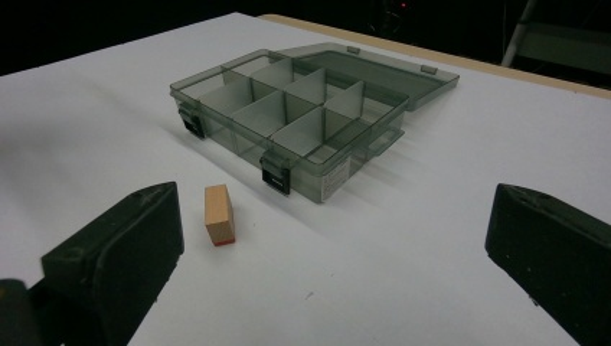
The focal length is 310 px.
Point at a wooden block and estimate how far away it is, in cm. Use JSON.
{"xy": [219, 211], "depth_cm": 20.3}
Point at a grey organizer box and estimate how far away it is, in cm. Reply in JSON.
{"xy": [324, 90], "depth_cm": 34.1}
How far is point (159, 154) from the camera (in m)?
0.29
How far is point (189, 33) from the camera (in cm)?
55.4
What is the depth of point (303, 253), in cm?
20.7
